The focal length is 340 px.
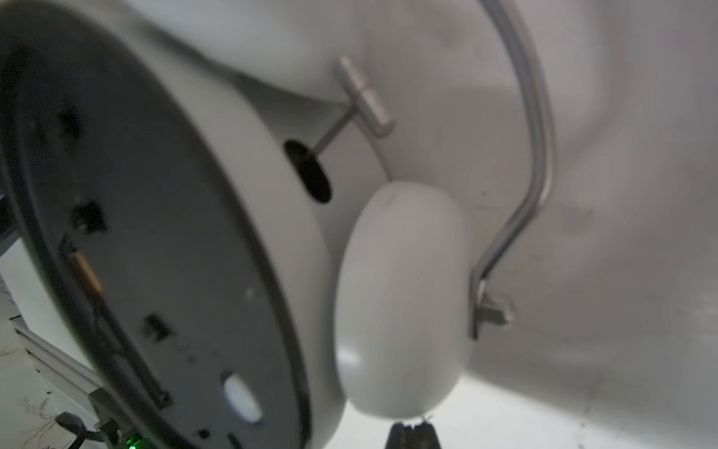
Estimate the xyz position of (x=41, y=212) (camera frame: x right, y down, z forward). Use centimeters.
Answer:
(-8.2, -0.2, 10.2)

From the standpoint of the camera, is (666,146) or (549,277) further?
(549,277)

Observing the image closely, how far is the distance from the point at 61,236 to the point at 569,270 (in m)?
0.133

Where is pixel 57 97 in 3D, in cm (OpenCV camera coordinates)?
(-5.7, -2.2, 7.5)

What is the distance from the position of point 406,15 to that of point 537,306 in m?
0.077

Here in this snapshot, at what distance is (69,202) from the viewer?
8.9cm

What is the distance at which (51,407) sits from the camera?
50.5 cm

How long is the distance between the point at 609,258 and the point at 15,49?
0.133 meters

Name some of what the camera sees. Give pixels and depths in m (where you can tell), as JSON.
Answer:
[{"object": "white bell", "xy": [399, 305]}, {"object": "gold-ended battery", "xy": [89, 271], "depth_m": 0.098}]

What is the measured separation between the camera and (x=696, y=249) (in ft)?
0.203

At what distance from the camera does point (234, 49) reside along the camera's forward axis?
0.060 metres

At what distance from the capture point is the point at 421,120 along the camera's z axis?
0.089m

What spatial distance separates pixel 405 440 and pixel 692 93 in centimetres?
9.2

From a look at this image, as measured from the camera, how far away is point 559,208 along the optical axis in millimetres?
76

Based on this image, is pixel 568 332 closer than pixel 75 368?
Yes

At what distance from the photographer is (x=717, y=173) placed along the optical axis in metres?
0.057

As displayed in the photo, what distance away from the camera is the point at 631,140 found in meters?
0.064

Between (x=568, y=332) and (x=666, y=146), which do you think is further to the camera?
(x=568, y=332)
